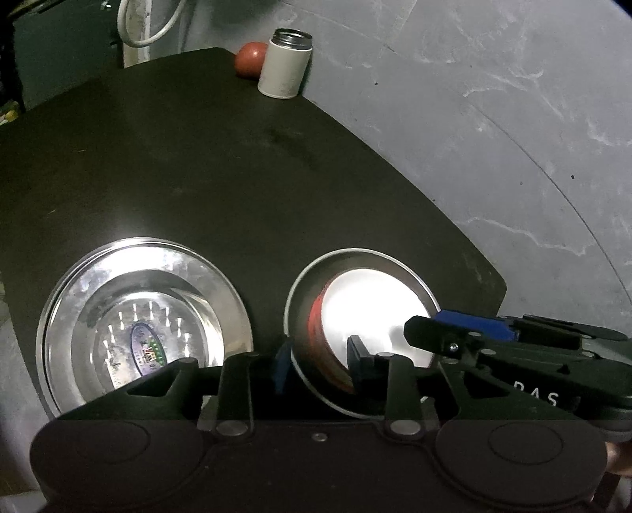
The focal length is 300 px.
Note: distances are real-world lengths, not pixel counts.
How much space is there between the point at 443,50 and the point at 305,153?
0.739ft

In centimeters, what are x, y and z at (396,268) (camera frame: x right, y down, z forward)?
(6.1, -0.3, 23.1)

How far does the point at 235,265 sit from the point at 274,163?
0.146m

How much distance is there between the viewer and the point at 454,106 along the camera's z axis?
0.294m

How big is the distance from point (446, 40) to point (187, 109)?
35.4 centimetres

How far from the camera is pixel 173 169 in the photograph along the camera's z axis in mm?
285

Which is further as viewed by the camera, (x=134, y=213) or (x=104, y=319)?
(x=134, y=213)

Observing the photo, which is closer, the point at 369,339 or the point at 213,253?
the point at 369,339

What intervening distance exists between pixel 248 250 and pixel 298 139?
0.192 m

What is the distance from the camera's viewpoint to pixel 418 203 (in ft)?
1.231

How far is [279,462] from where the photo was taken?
4.7 cm

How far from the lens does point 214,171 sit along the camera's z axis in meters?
0.300

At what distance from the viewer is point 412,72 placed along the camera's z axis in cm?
30.2

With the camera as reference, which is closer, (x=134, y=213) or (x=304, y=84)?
(x=134, y=213)

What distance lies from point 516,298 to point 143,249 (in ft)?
1.519

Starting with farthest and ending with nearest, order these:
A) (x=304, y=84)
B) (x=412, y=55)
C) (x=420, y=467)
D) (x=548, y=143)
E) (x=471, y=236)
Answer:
(x=304, y=84), (x=471, y=236), (x=412, y=55), (x=548, y=143), (x=420, y=467)

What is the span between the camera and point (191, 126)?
326mm

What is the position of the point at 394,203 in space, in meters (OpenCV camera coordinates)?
(0.094, -0.087, 0.359)

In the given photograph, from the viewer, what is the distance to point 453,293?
317 millimetres

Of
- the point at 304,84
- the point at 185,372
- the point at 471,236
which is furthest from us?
the point at 304,84

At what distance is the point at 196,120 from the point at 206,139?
0.046 metres

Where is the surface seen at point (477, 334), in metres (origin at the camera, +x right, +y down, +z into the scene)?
(0.085, 0.034, 0.141)

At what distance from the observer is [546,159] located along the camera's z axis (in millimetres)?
246
